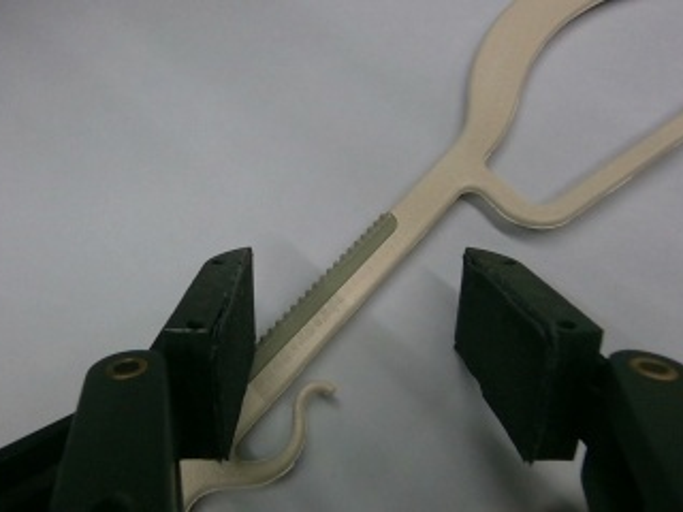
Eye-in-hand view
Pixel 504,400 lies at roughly 7.9 cm from the camera.
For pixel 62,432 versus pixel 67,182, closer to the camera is pixel 62,432.
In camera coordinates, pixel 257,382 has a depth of 10.1 cm.
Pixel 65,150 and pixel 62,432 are 10.7 cm apart.
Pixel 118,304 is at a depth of 11.4 cm.
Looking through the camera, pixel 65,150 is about 13.8 cm away.
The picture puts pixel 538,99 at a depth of 14.1 cm.
